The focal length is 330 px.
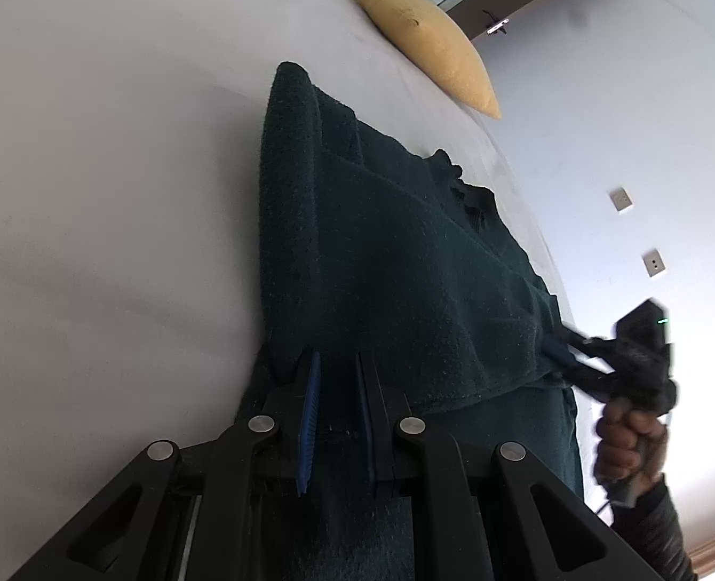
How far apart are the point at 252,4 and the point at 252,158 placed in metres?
0.21

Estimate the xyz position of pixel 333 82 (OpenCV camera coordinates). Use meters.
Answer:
(-0.019, -0.180, 0.245)

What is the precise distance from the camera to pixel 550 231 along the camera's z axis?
1.48 meters

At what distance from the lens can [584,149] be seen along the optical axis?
135.6cm

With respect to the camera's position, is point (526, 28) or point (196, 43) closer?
point (196, 43)

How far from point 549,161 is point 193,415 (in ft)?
6.36

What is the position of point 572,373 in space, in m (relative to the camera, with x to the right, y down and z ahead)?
(0.240, 0.094, 0.304)

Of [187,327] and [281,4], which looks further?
[281,4]

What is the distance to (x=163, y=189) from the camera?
105 mm

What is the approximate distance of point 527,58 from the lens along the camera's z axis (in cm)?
157.2

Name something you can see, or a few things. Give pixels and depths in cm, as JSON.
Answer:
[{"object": "dark green knitted sweater", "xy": [399, 275], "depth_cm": 16.0}, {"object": "yellow pillow", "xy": [426, 35], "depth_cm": 51.9}, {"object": "white bed", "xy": [79, 174], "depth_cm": 7.9}]

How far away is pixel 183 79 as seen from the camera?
0.13m

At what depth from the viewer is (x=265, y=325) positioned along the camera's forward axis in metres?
0.12

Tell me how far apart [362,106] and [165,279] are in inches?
9.61

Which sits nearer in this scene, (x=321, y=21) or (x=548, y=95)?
(x=321, y=21)

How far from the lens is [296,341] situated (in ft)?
0.41

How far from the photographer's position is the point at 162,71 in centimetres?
11.6

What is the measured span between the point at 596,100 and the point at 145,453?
7.185ft
